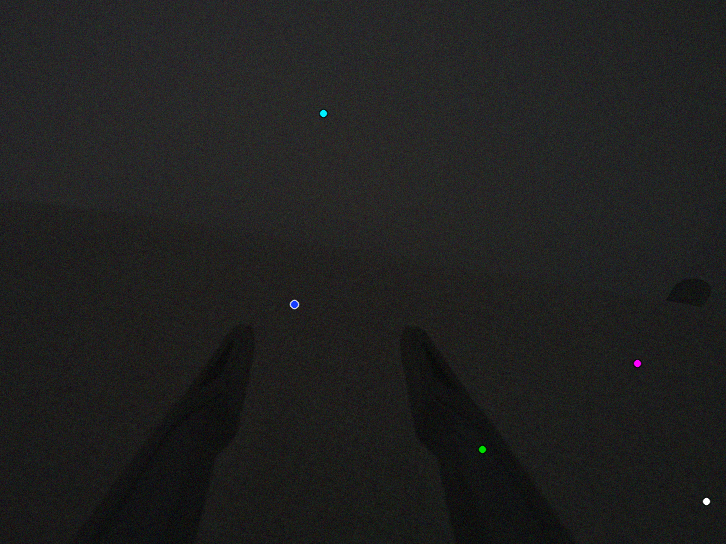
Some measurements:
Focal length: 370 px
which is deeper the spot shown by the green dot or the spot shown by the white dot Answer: spot shown by the white dot
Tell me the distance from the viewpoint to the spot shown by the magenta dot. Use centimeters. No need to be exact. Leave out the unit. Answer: 22
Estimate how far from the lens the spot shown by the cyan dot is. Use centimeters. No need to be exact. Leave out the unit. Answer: 45
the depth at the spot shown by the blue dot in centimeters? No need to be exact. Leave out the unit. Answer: 25
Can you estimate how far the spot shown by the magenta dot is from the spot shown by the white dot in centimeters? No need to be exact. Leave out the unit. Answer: 8
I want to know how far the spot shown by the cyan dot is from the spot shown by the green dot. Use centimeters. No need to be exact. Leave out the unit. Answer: 45
